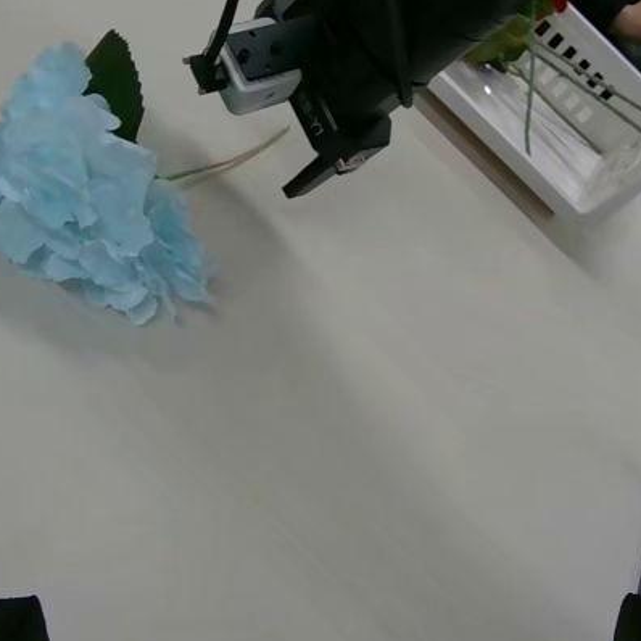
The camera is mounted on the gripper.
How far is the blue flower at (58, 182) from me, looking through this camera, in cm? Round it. 33cm.
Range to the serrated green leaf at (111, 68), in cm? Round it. About 38cm from the camera.
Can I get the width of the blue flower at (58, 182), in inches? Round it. Approximately 6in.
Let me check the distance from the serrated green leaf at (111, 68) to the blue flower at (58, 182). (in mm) The distance is about 89mm.
